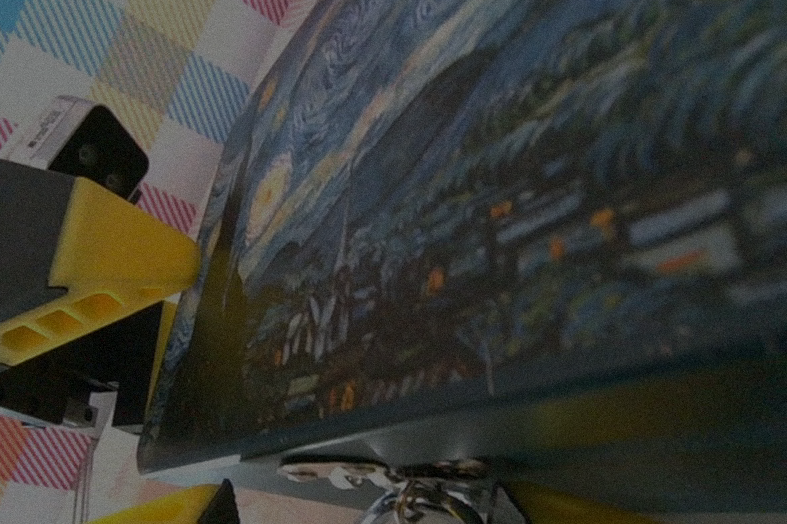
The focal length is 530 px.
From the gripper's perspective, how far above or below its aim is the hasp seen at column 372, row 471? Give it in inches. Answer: Up 0.4 in
